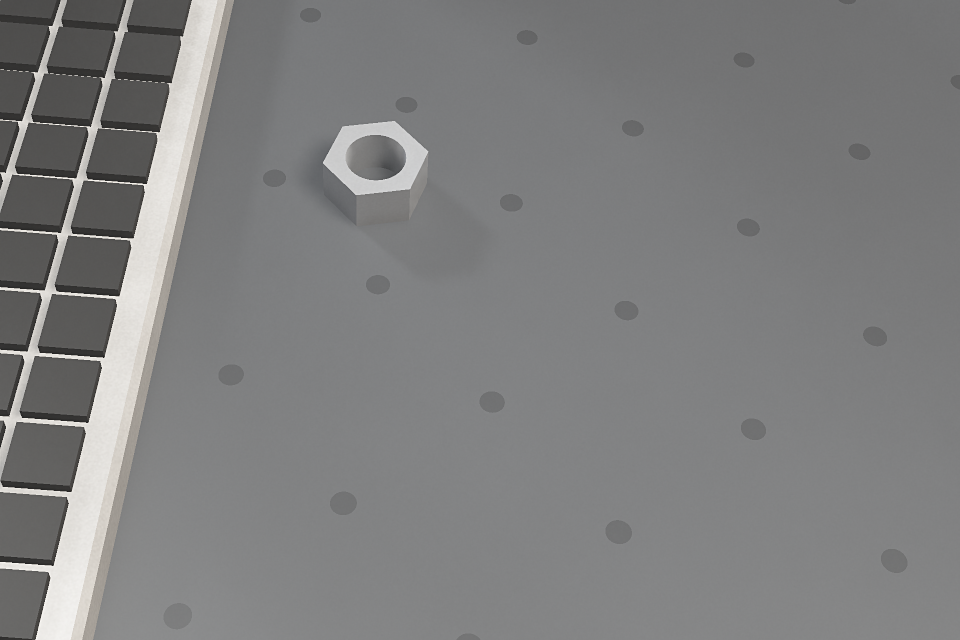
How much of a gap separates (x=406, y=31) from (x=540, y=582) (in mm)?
190

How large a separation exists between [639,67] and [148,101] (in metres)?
0.149

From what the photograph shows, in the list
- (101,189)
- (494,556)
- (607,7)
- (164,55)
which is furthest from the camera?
(607,7)

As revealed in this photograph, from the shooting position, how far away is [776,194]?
0.437m

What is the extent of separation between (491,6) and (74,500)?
8.39 inches

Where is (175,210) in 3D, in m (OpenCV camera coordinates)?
(-0.081, -0.029, 0.404)

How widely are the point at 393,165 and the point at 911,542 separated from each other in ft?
0.573

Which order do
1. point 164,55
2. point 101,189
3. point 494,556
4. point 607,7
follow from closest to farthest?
1. point 494,556
2. point 101,189
3. point 164,55
4. point 607,7

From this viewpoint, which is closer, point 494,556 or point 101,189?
point 494,556

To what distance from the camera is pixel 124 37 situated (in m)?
0.434

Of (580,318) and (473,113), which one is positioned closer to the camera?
(580,318)

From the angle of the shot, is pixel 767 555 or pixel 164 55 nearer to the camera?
pixel 767 555

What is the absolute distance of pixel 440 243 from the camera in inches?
16.49

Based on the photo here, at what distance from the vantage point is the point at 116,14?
44.0 cm

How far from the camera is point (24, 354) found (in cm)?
37.2

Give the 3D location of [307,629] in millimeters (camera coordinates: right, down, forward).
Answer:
(-40, 72, 350)

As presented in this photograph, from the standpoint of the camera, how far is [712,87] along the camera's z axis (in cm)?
46.1

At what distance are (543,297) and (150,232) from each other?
0.106m

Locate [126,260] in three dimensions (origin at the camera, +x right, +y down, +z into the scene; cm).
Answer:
(-9.1, -1.5, 38.9)

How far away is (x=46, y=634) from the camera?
12.99 inches

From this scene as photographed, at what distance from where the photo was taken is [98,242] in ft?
1.281

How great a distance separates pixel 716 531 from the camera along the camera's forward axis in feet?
1.217

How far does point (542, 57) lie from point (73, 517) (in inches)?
8.10
